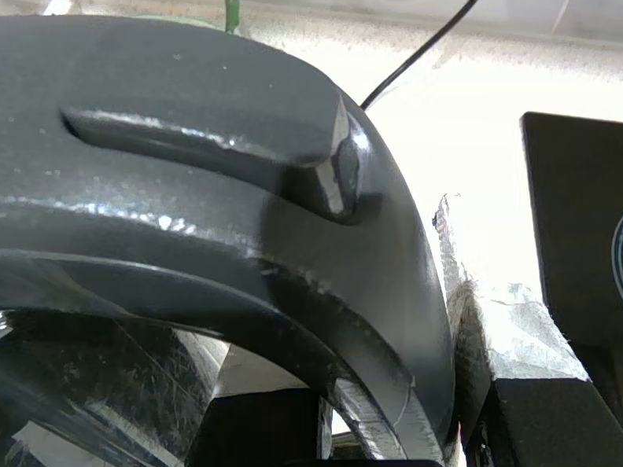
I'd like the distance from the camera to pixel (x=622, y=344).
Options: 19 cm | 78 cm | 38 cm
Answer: 38 cm
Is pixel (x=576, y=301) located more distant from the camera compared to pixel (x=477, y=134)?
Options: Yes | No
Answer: No
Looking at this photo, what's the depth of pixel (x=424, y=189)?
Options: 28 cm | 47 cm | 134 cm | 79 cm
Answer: 47 cm
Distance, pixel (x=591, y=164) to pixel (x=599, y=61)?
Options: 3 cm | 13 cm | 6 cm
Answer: 13 cm
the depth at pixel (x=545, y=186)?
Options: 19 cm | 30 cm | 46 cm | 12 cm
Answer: 46 cm
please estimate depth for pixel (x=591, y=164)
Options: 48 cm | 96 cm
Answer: 48 cm
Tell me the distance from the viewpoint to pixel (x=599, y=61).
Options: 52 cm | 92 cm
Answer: 52 cm
